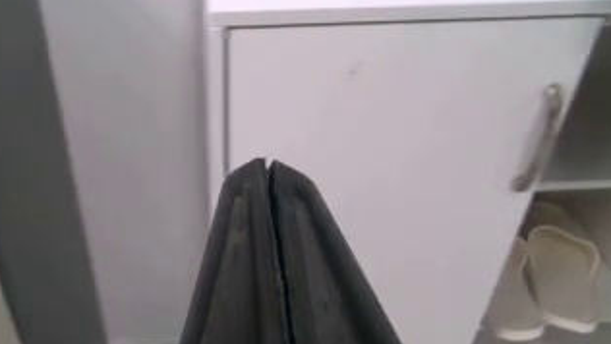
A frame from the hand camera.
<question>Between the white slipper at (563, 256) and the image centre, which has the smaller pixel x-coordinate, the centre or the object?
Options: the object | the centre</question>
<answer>the centre</answer>
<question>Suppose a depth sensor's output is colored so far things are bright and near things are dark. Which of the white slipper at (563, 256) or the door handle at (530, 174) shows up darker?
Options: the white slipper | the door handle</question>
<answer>the door handle</answer>
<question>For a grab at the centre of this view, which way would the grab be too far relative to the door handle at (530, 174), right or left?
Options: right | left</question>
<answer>left</answer>
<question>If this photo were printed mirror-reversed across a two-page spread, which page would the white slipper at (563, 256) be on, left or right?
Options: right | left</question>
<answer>left</answer>
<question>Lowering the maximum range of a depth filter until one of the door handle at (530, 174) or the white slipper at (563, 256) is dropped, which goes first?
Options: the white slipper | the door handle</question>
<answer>the white slipper</answer>
